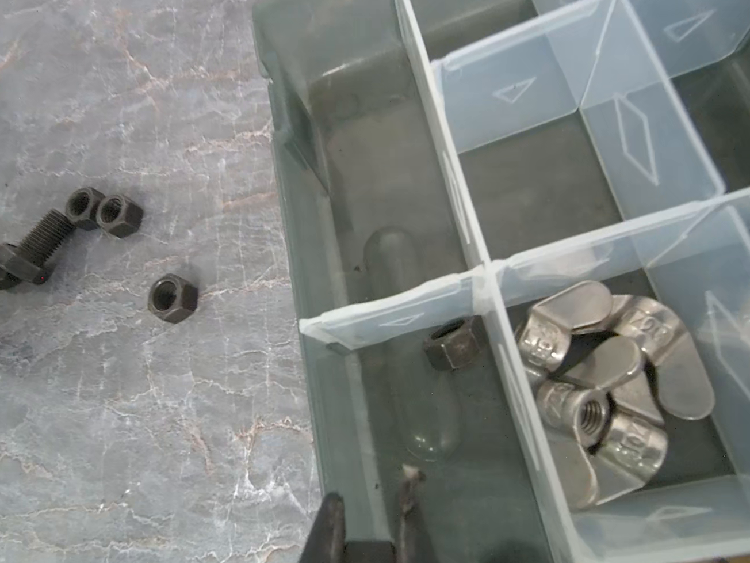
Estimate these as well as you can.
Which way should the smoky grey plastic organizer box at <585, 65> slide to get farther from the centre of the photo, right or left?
right
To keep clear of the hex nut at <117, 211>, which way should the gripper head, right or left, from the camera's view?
right
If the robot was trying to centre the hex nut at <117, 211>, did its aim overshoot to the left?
no
